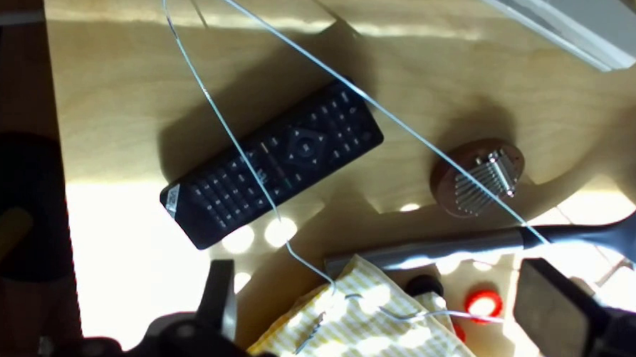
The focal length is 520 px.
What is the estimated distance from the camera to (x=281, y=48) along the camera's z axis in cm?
36.7

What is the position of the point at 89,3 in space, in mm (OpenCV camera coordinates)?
(-151, -115, 343)

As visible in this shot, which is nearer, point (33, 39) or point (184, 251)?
point (184, 251)

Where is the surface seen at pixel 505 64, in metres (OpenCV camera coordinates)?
(0.133, -0.081, 0.390)

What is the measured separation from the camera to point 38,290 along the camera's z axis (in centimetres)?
124.4

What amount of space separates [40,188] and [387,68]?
1017mm

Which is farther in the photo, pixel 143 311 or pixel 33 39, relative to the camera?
pixel 33 39

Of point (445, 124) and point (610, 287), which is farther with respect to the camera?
point (610, 287)

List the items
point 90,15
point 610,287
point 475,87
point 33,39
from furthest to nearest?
1. point 33,39
2. point 610,287
3. point 475,87
4. point 90,15

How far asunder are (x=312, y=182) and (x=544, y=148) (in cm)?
18.4

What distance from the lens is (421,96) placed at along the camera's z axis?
0.391m

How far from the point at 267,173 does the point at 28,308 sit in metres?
1.174

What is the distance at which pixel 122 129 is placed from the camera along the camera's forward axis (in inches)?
14.65

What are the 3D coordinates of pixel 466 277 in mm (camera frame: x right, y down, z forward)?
(125, 85, 450)

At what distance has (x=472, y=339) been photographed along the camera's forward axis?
0.472 meters

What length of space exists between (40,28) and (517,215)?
1.043 meters

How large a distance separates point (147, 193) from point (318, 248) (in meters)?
0.143

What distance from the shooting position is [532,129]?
41.1 cm

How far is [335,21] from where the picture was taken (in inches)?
14.39

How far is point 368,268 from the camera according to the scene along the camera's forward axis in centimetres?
39.9

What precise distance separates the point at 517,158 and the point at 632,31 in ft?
0.338

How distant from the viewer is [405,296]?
1.362 ft

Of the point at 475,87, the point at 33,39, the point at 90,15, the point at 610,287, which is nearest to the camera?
the point at 90,15
